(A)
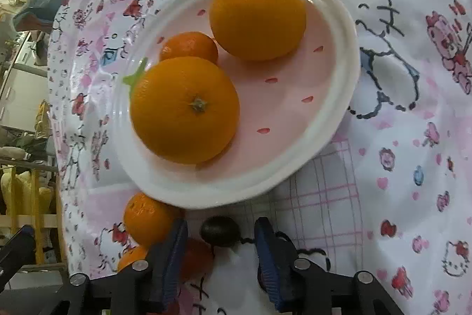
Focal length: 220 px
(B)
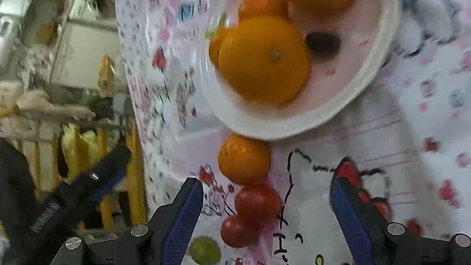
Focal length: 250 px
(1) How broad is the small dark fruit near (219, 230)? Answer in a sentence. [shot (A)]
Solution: Measured across, the small dark fruit near (219, 230) comes to 2.4 cm.
